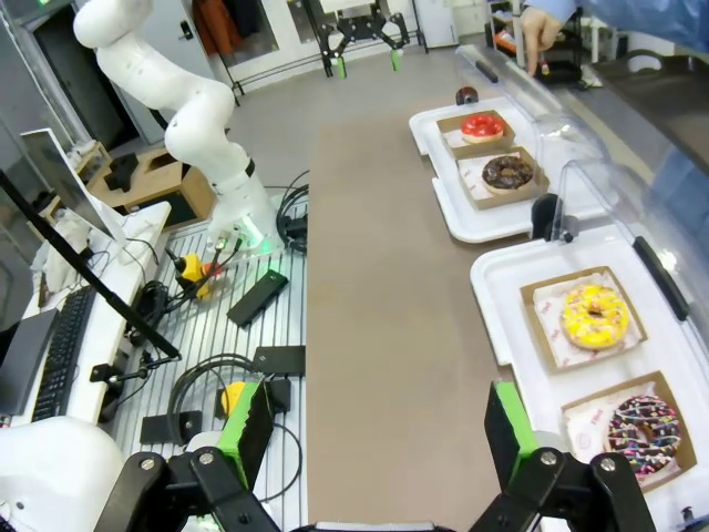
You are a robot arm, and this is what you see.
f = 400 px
Between the surface at <451, 398> and the surface at <578, 40>, the one lying at greater depth is the surface at <578, 40>.
The Euclidean distance from the surface at <451, 398> to the surface at <578, 40> measures 3075 mm.
The scene depth at the surface at <143, 60> is 631 mm.
Depth-wise, the surface at <317, 303> exceeds the surface at <394, 380> by 124 mm.
The camera sees the surface at <689, 265> at a depth of 277 mm.
The straight-line distance between the surface at <394, 380> and the surface at <317, 303> is 190 mm.
By my estimate, the surface at <178, 188> is 2348 mm from the camera.
